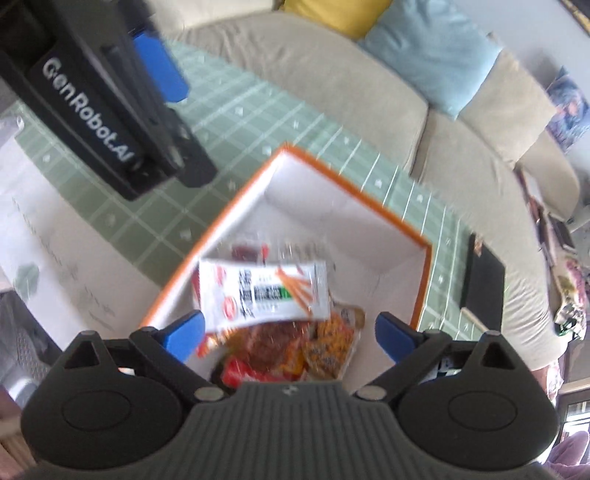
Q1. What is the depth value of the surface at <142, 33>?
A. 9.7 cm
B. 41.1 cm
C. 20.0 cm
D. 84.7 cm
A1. A

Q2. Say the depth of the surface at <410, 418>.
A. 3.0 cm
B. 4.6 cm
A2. B

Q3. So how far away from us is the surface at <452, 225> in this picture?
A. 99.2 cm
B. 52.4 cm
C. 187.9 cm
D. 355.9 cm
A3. B

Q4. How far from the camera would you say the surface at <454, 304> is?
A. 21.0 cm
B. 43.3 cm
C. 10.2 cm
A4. B

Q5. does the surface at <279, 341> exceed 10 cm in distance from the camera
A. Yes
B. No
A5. A

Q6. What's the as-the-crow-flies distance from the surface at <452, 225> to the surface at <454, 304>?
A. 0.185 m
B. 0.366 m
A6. A

